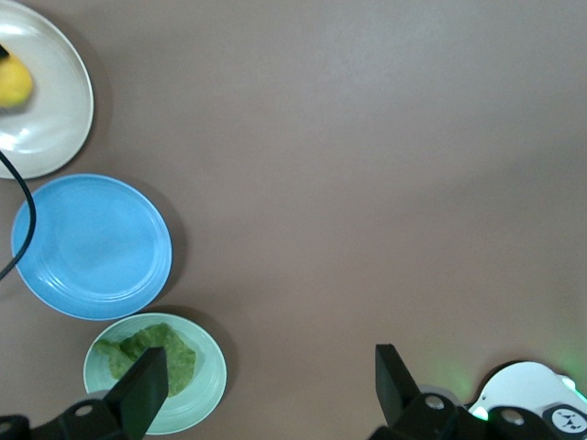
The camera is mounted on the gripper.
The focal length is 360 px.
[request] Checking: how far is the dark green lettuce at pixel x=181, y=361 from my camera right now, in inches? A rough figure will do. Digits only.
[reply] 20
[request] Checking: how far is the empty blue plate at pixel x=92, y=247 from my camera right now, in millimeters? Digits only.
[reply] 475
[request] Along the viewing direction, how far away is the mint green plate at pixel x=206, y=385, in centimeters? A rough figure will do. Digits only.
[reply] 53
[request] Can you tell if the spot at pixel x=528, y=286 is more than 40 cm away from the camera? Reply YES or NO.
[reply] YES
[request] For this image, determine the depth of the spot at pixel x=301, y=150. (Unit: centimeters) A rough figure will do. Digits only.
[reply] 48
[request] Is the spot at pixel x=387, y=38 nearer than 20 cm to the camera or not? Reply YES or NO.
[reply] NO
